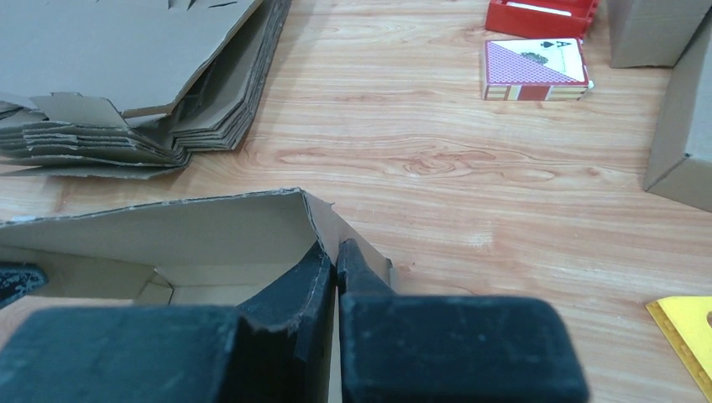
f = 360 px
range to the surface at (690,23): 30.7 centimetres
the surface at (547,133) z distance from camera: 33.0 centimetres
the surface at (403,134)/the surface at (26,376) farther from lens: the surface at (403,134)
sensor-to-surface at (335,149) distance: 35.8 centimetres
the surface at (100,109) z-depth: 30.0 centimetres
